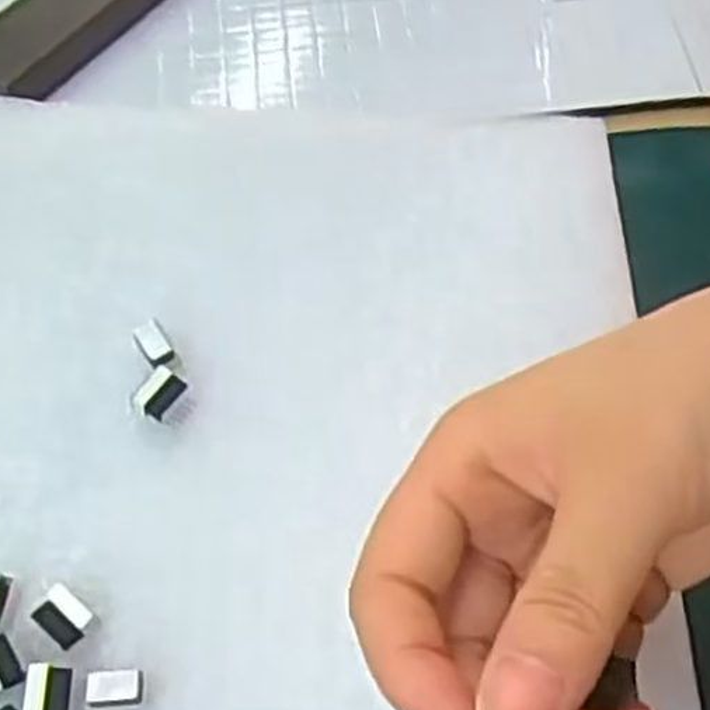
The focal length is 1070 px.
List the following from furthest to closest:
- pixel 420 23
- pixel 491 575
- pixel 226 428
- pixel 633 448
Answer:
pixel 420 23
pixel 226 428
pixel 491 575
pixel 633 448

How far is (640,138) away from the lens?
36.1cm

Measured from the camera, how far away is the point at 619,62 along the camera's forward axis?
37.0cm

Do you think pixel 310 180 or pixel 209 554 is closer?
pixel 209 554

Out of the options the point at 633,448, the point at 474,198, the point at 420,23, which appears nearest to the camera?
the point at 633,448

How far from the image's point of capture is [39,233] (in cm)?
32.5

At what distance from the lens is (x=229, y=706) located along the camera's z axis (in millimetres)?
256

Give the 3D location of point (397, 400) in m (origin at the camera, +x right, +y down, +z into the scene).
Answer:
(0.012, 0.012, 0.299)

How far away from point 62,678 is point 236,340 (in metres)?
0.098

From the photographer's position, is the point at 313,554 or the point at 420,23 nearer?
the point at 313,554

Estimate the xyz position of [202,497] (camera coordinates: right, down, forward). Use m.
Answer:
(-0.039, 0.036, 0.282)

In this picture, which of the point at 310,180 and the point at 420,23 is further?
the point at 420,23

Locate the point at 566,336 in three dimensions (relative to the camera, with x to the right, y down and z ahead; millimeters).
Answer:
(62, -6, 309)

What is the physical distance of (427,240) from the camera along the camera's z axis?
0.323 meters

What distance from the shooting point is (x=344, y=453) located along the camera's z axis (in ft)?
0.954

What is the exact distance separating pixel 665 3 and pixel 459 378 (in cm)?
18.3

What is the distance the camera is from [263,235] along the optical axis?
0.327 meters

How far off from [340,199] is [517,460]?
13.9 centimetres

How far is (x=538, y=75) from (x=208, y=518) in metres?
0.196

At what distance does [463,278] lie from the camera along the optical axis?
1.039 feet

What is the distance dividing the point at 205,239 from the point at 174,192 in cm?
2.1

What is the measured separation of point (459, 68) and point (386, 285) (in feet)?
0.343

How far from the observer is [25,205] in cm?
33.1
